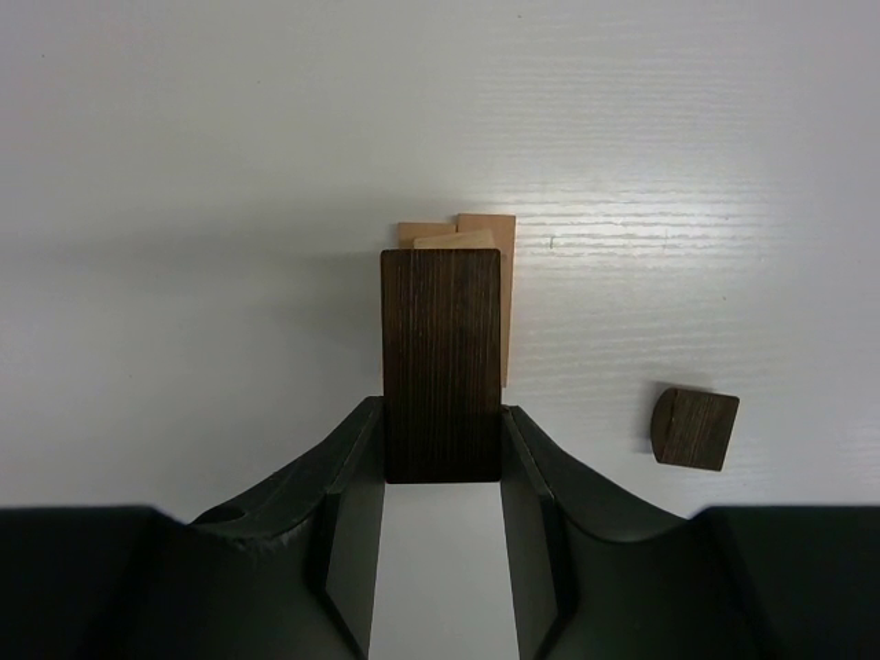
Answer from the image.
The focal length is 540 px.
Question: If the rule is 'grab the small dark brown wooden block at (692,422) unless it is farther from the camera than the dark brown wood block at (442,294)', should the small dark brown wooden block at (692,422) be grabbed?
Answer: no

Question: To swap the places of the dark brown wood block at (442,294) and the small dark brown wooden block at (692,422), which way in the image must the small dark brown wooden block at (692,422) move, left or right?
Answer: left

